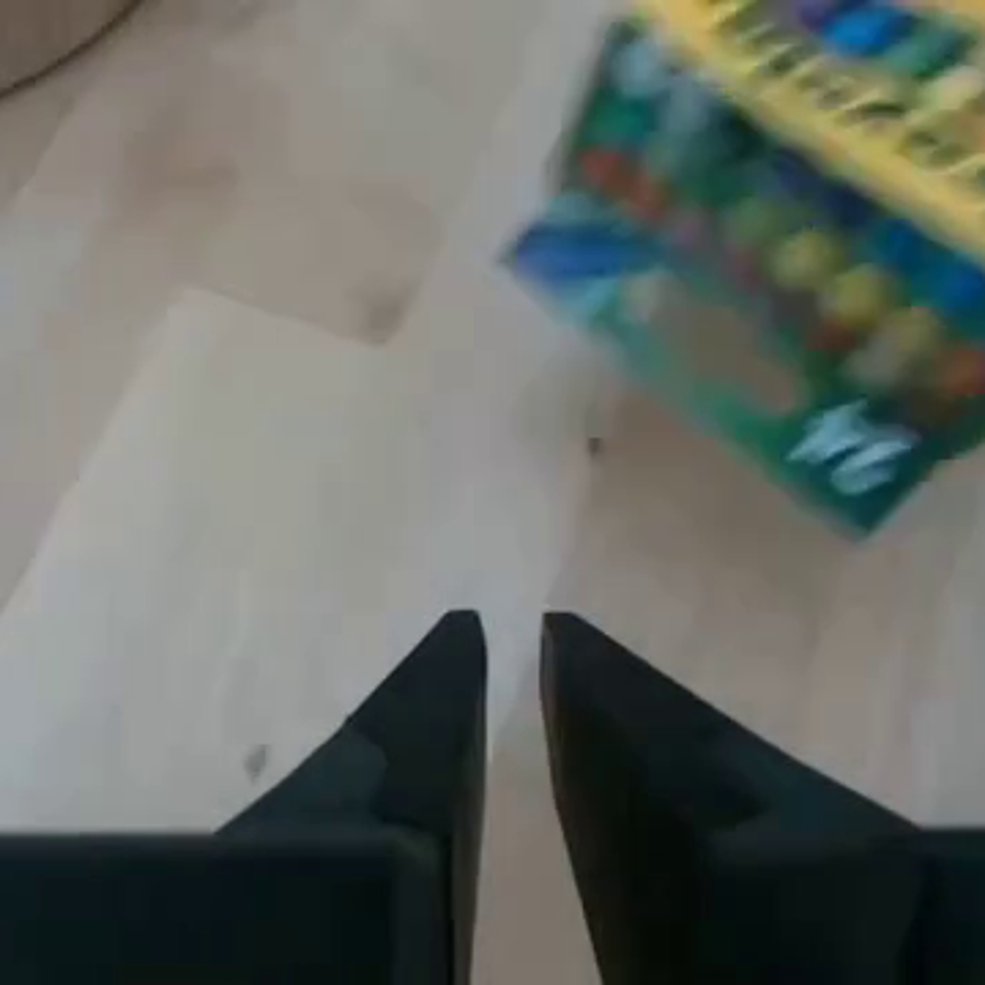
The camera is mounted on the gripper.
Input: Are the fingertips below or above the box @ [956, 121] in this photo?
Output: below
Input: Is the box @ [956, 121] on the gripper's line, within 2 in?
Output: no
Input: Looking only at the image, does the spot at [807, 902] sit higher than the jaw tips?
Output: no
